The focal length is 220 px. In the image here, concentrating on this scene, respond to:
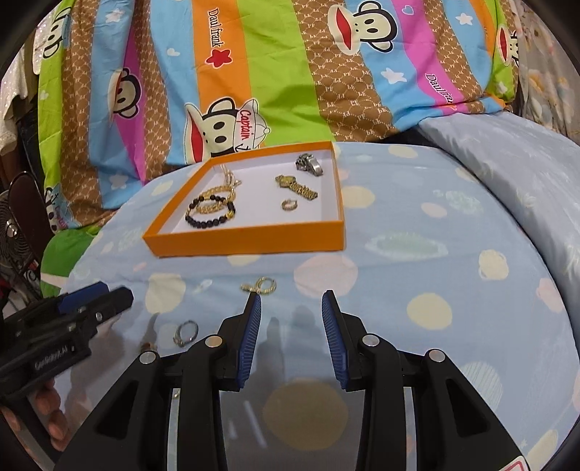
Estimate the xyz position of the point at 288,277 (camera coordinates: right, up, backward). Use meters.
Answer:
(-0.002, -0.027, -0.178)

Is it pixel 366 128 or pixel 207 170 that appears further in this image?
pixel 366 128

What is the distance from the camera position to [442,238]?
0.572 feet

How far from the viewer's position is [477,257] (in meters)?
0.150

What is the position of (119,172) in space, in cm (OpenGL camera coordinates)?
(-51.5, 21.3, -50.3)

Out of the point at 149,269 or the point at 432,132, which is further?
the point at 432,132

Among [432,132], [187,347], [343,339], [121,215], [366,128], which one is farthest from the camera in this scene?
[366,128]

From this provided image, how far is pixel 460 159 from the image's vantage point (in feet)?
0.865

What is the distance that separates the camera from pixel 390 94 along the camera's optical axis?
15.49 inches

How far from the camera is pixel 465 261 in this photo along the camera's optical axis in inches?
5.92

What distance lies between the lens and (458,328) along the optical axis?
11.4 centimetres

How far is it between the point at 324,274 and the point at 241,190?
0.625 feet

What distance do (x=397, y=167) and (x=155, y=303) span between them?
1.115 feet

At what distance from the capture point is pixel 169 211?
252 millimetres

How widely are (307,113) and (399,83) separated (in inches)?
9.68

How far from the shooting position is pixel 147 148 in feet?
1.675

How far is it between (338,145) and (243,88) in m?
0.283

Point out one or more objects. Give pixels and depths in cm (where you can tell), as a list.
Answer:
- orange tray (250, 239): 19.0 cm
- silver ring (187, 332)
- black bead bracelet (210, 217)
- silver watch (308, 163): 30.3 cm
- striped cartoon-monkey quilt (290, 73): 41.1 cm
- gold watch (297, 187): 27.5 cm
